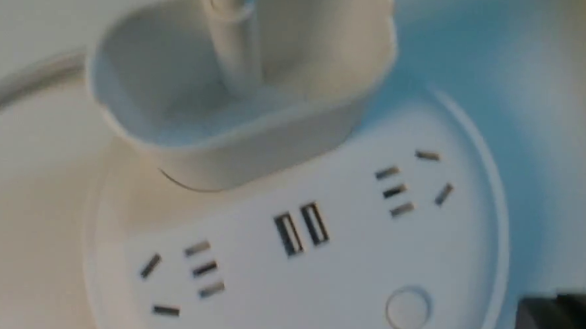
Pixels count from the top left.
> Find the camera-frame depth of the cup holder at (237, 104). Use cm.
~20.0cm
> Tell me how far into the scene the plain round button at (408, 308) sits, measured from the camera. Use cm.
~18.9cm
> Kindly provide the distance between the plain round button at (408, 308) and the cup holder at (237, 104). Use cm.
~8.7cm
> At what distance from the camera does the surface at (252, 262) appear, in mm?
~191mm
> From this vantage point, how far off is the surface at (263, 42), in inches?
~7.5in
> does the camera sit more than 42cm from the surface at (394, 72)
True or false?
False
